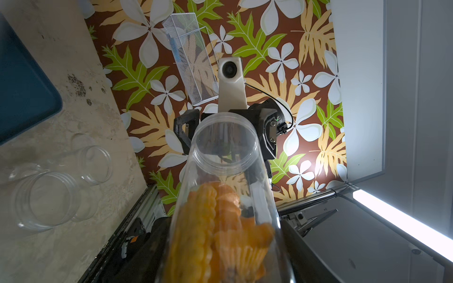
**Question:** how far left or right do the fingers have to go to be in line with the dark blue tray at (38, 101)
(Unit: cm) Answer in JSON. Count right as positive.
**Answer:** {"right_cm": -36.7}

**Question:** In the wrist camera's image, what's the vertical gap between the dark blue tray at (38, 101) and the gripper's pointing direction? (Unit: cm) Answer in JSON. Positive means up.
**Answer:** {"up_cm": 1.0}

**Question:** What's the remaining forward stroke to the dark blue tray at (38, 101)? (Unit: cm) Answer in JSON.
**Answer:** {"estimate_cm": 24.7}

